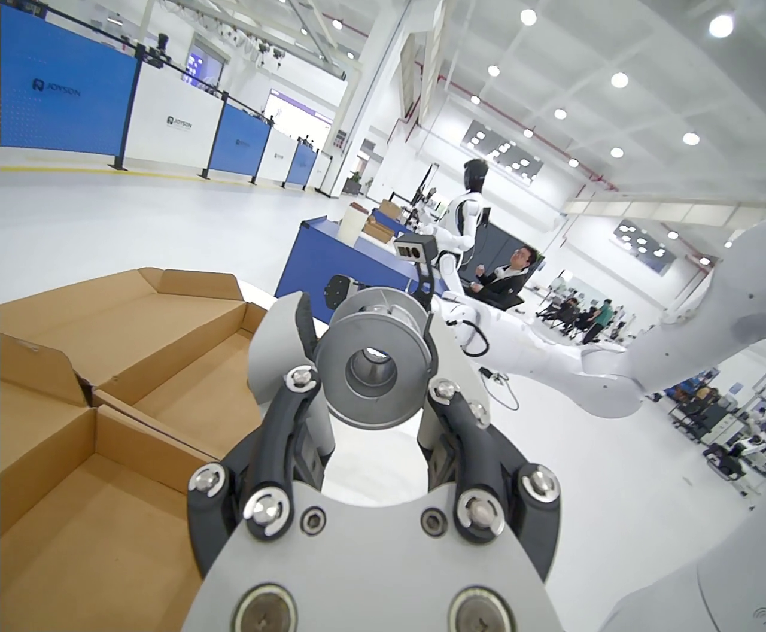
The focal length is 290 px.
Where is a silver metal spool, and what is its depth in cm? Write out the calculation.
Location: (360, 380)
Edges: (372, 288), (372, 428)
Size in the image = 428 - 288 = 140 px
True size ≈ 6.1 cm
Depth = focal length · true size / size in the image = 290 · 6.1 / 140 = 12.6 cm
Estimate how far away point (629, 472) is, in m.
2.411
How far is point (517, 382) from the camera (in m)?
3.031
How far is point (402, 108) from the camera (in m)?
6.732
